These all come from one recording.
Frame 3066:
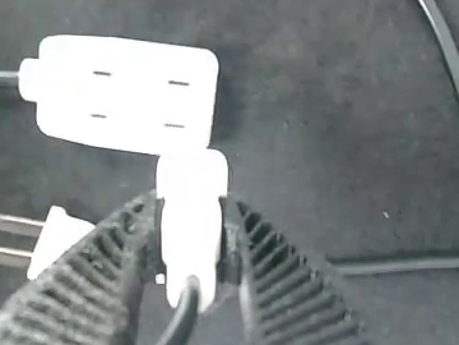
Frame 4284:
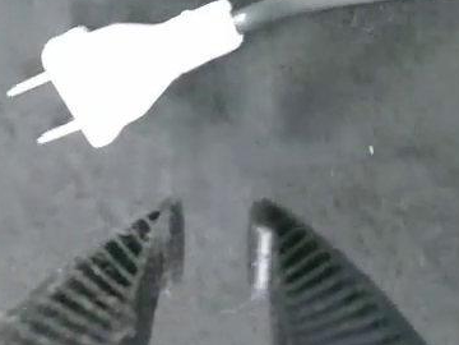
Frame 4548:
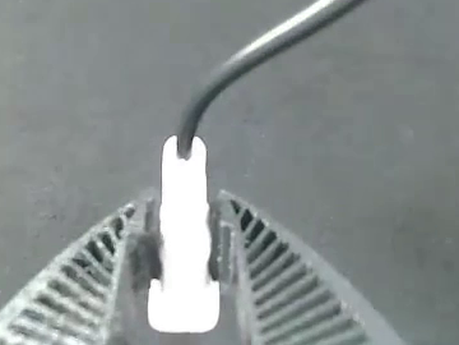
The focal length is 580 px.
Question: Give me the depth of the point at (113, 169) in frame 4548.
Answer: 278 mm

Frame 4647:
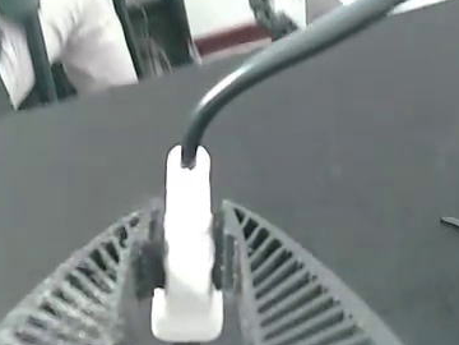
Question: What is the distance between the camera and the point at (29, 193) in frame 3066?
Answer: 185 mm

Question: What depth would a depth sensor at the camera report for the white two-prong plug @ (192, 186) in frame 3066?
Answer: 125 mm

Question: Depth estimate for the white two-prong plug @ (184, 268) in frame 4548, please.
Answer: 129 mm

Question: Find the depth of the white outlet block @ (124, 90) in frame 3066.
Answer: 167 mm

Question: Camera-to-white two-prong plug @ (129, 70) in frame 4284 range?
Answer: 130 mm

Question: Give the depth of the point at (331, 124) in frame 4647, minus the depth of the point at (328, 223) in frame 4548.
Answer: 126 mm

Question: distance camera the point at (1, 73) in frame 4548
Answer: 316 mm

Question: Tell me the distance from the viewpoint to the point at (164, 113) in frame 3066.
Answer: 167 mm

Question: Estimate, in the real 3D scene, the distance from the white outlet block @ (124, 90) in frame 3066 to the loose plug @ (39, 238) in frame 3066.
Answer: 57 mm

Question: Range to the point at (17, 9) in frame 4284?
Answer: 127 mm

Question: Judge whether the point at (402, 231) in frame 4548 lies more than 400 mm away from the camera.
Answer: No

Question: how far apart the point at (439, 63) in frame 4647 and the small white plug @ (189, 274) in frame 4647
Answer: 335 mm

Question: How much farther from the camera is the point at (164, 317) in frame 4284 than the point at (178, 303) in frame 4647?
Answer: 37 mm

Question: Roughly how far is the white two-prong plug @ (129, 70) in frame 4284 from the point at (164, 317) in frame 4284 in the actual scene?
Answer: 76 mm

